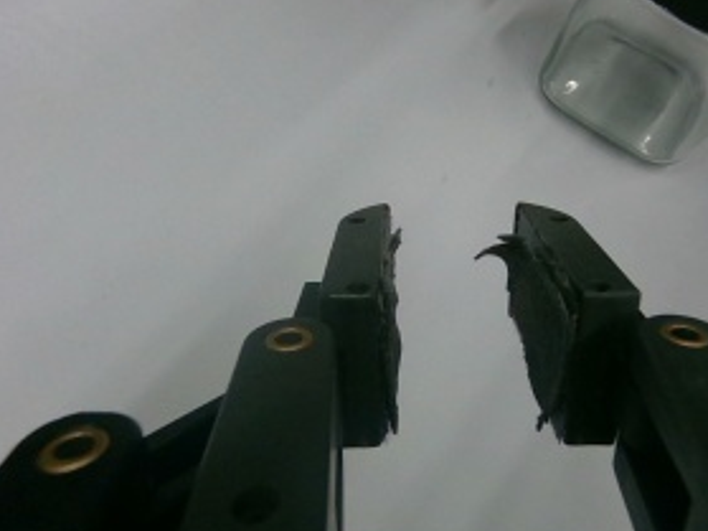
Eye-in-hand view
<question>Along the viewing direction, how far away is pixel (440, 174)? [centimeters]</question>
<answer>21.5 cm</answer>
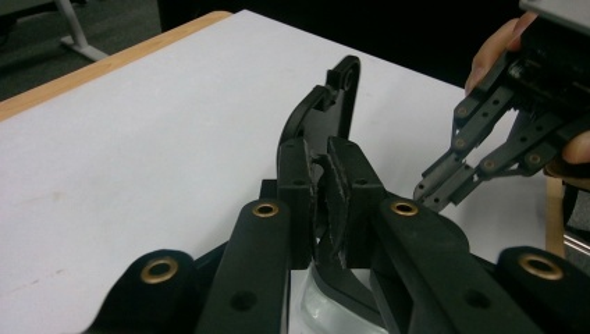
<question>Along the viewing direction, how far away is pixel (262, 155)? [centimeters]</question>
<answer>31.2 cm</answer>
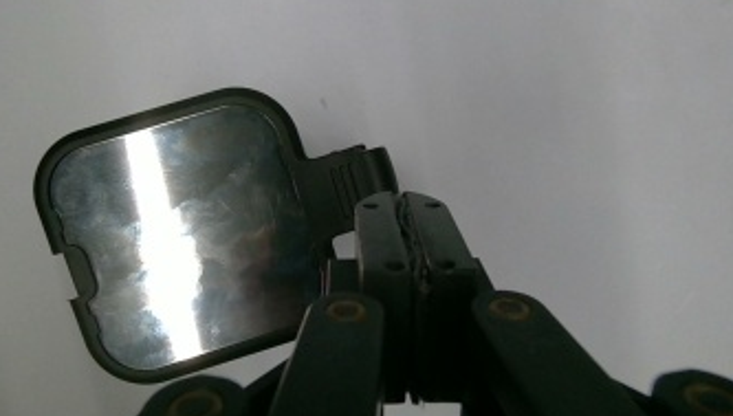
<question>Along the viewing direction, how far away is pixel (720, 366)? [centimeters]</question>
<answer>25.6 cm</answer>
